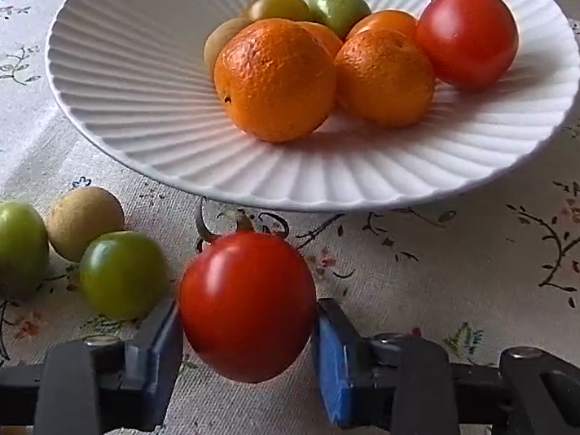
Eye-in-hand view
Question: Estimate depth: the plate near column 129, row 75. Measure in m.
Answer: 0.221

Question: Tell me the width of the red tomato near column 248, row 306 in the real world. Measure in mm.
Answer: 30

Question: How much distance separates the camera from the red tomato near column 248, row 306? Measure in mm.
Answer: 119

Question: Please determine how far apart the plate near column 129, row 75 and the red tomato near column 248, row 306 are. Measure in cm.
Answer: 12.8

